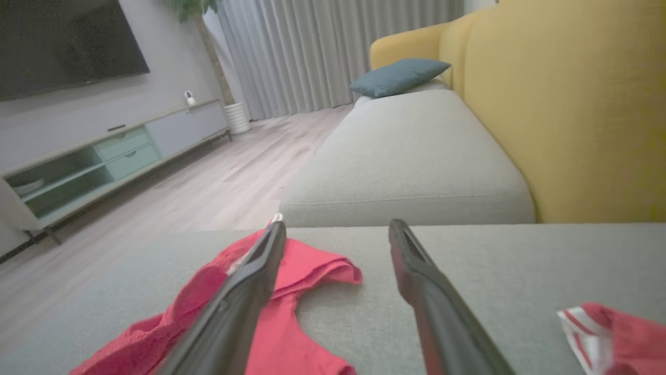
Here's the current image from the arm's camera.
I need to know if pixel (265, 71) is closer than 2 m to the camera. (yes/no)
no
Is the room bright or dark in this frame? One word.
Bright
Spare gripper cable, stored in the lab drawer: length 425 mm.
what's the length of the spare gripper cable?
425 mm
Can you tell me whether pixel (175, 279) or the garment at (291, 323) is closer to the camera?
the garment at (291, 323)
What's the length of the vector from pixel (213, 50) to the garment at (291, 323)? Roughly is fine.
approx. 3.7 m
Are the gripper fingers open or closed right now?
The gripper fingers are open, with a gap between them.
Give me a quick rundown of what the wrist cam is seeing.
It's a living room seen from just above a grey sofa seat, with a yellow backrest on the right and a blue-green cushion at the far end. Reddish-pink fabric lies near the gripper fingers, with another piece at the lower right. In the background there's a wall-mounted TV over a low cabinet, a potted plant and grey curtains.
